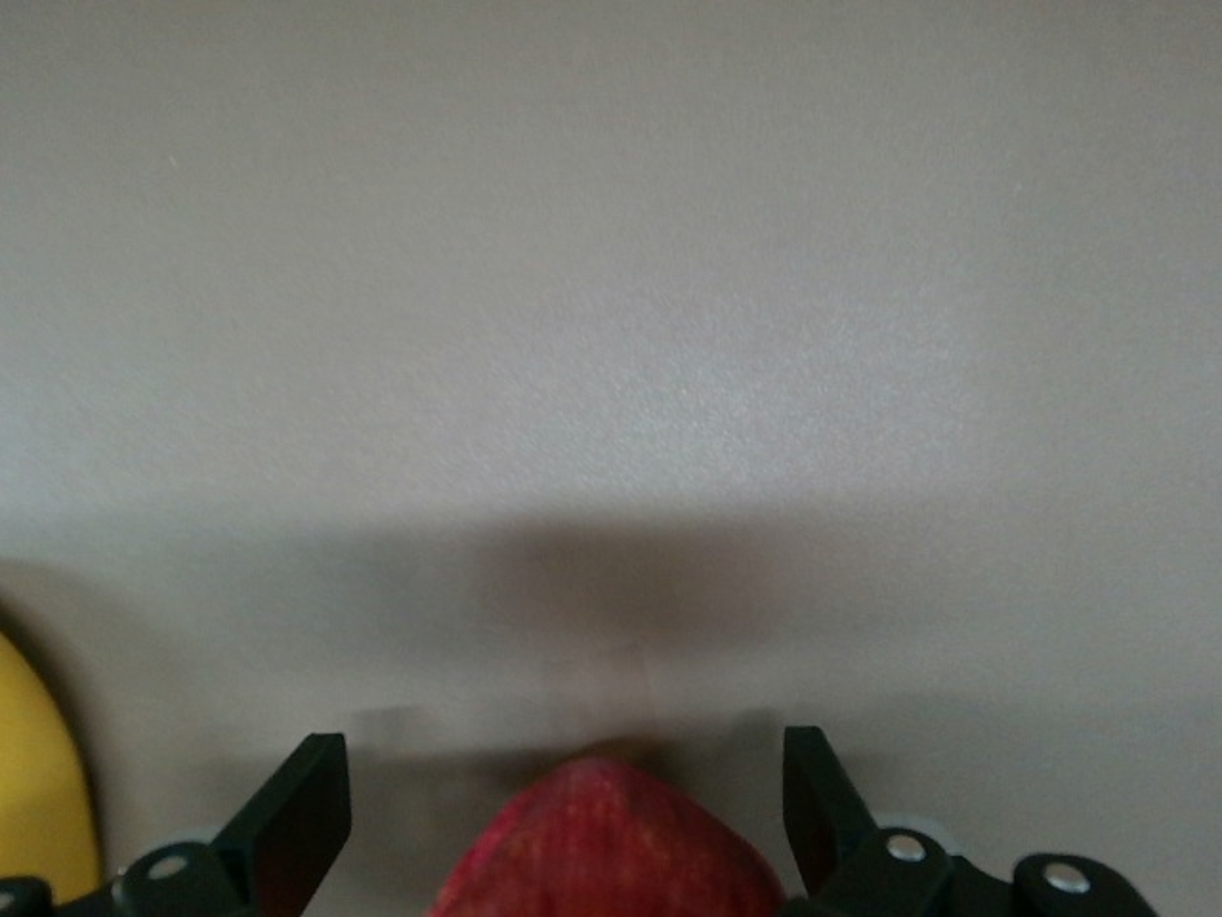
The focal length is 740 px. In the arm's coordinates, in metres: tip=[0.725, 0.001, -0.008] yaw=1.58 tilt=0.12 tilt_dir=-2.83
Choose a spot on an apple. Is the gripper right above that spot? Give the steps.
Apple: pixel (606, 845)
Spot straight below the gripper: (570, 746)
Gap right in the image: about 0.010 m
Gap up in the image: about -0.004 m
Image right, in the arm's axes = (cos(yaw), sin(yaw)) = (cos(1.58), sin(1.58)) = (-0.009, 1.000)
Image up, in the arm's axes = (-sin(yaw), cos(yaw)) = (-1.000, -0.009)
Move = gap right * image right + gap up * image up = 0.010 * (-0.009, 1.000) + (-0.004) * (-1.000, -0.009) = (0.004, 0.010) m
Goal = tip + move = (0.725, 0.001) + (0.004, 0.010) = (0.729, 0.011) m
Length of the move = sqrt(0.004^2 + 0.010^2) = 0.011 m
Lined up (within 0.02 m)? 0.011 < 0.02, so yes
